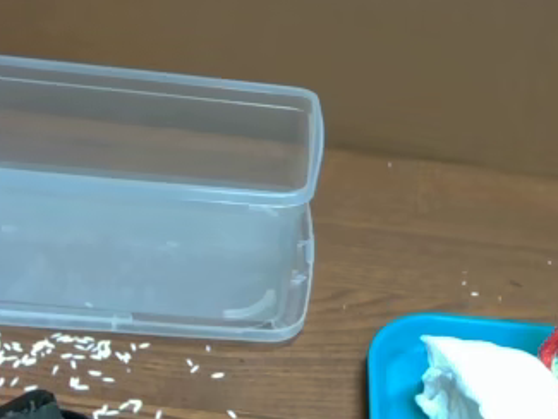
### In terms of depth, which comes first from the camera: point column 466, row 414 or point column 251, row 50?
Point column 466, row 414

### Point column 110, row 145 is it farther from camera than point column 369, row 114?
Nope

### Could you estimate how far point column 97, row 105 is from the camera?
47.1cm

### If you measured straight from point column 251, row 50 to point column 466, row 414 with a ruler, what would you get?
41.9cm

### Point column 435, row 179 closer than 94cm to the lens?
Yep

